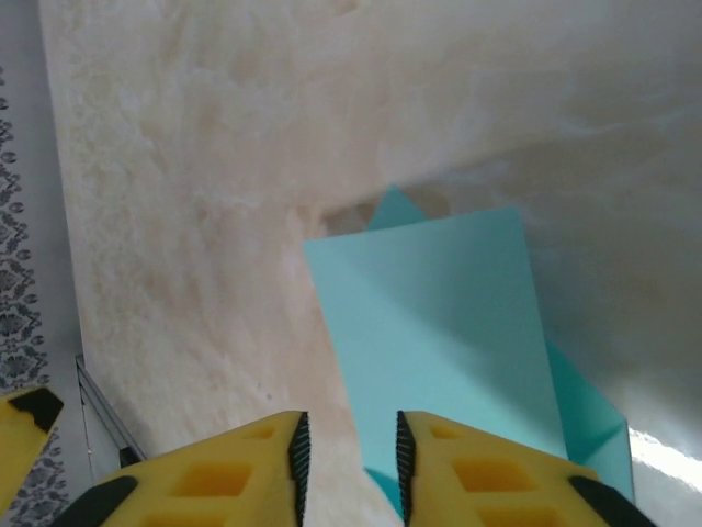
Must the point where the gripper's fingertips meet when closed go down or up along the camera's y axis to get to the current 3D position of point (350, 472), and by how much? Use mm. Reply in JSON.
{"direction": "down", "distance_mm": 53}

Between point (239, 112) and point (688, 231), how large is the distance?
0.182 meters

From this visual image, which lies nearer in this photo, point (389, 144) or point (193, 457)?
point (193, 457)

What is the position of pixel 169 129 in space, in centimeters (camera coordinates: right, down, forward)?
(-11.2, -8.6, 26.5)

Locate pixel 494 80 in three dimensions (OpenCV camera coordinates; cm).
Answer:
(3.8, -5.0, 11.4)

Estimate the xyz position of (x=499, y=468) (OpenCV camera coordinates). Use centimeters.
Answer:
(2.4, 3.2, 6.9)

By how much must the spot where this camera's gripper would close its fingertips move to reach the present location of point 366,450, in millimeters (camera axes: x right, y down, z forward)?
(6, 39, 82)

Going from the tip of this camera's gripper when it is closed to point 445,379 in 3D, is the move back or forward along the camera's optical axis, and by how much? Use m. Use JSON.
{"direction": "forward", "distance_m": 0.044}

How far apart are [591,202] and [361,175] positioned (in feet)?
0.252

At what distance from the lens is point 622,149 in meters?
0.095

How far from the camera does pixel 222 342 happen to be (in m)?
0.258

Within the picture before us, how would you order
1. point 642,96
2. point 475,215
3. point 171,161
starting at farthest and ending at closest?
1. point 171,161
2. point 475,215
3. point 642,96

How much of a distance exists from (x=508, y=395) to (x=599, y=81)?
83 mm

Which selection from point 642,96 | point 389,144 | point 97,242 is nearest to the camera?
point 642,96

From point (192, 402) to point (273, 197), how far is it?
0.614 feet

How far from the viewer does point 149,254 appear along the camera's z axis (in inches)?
12.73

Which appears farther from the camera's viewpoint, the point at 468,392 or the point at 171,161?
the point at 171,161

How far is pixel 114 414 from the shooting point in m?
0.497

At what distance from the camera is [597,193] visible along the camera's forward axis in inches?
3.96

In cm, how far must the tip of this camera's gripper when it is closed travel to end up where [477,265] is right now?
5.7

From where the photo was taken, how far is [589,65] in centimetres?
9.7

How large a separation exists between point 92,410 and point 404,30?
2.079 ft

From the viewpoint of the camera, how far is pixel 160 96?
0.876 feet

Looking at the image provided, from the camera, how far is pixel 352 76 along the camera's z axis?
15.0 centimetres

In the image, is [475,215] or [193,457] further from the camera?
[475,215]

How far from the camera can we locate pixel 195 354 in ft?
0.951

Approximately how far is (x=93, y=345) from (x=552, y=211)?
1.805 ft
